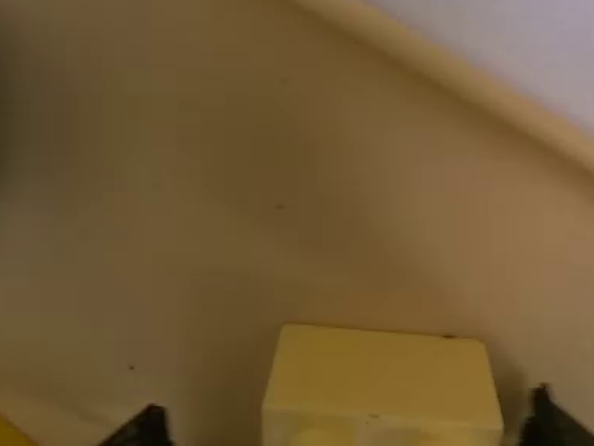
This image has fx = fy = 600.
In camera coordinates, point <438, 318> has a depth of 9.2 centimeters.
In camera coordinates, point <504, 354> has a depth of 9.4 centimeters.
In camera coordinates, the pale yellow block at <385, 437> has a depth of 7.8 centimeters.
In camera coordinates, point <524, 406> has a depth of 9.8 centimeters.
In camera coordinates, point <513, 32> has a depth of 7.3 centimeters.
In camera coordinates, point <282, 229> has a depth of 8.9 centimeters.
